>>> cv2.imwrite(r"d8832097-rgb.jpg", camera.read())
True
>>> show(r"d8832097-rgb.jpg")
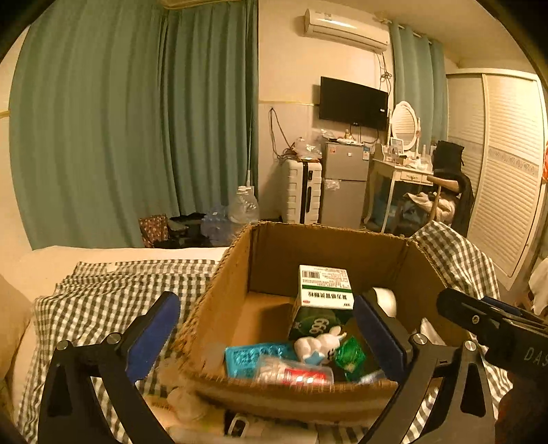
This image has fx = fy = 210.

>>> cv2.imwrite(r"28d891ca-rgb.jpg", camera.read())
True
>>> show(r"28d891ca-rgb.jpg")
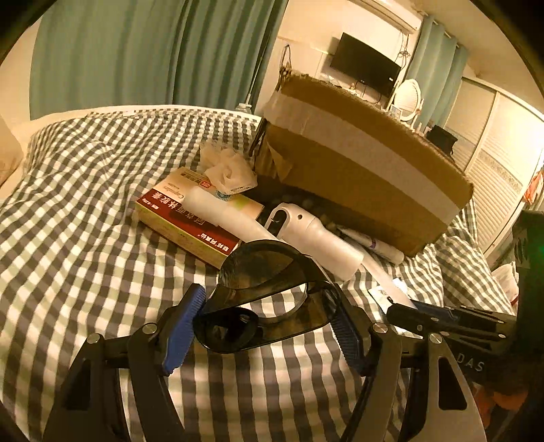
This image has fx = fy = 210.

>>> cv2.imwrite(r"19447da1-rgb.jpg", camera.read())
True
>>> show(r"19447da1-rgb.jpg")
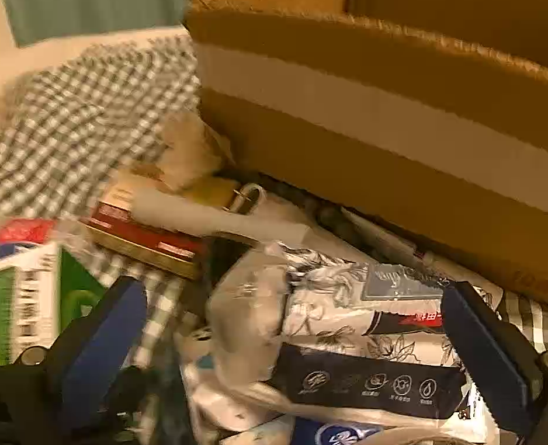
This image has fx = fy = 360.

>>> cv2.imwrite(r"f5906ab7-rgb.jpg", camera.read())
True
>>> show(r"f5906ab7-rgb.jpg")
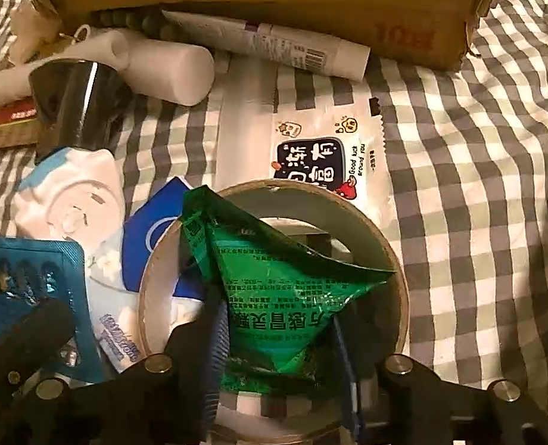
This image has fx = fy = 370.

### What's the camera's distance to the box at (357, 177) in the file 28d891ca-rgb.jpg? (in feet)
0.6 feet.

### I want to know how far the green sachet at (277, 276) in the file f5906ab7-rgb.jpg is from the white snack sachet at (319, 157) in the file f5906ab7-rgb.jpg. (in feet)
0.2 feet.

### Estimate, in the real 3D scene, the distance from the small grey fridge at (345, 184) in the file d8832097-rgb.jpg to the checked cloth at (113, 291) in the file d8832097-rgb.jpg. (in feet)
5.5 feet.

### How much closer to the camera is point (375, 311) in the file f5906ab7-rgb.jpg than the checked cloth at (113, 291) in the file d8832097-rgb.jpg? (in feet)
0.7 feet.

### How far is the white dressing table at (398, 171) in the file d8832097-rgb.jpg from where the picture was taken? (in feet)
5.1 feet.

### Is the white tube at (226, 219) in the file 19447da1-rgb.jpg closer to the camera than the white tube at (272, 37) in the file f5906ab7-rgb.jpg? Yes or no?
No.

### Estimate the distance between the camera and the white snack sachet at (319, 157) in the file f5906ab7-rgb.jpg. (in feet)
0.5 feet.

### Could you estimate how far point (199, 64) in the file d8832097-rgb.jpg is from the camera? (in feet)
5.0 feet.

